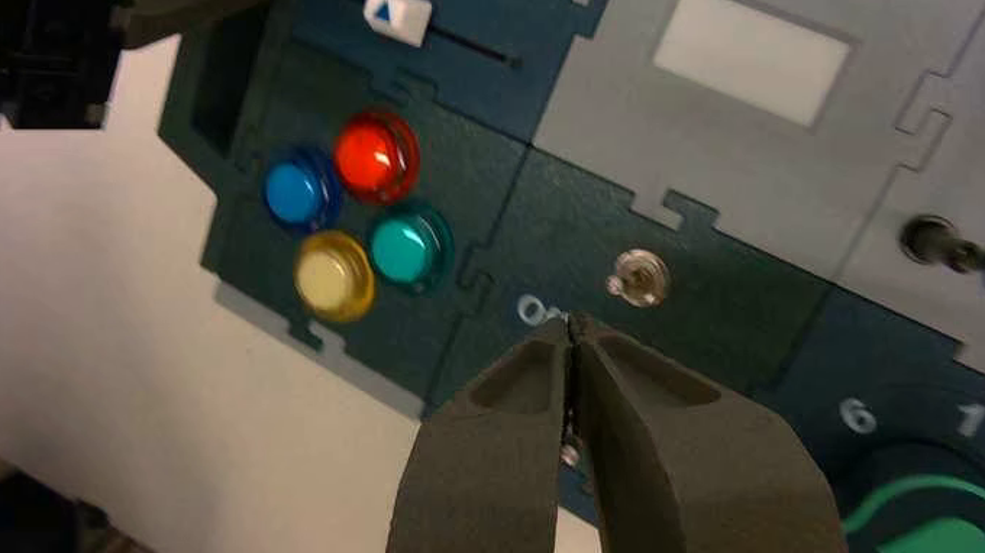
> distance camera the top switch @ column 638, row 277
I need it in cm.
About 19.6 cm
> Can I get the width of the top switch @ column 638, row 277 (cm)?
About 1.9 cm
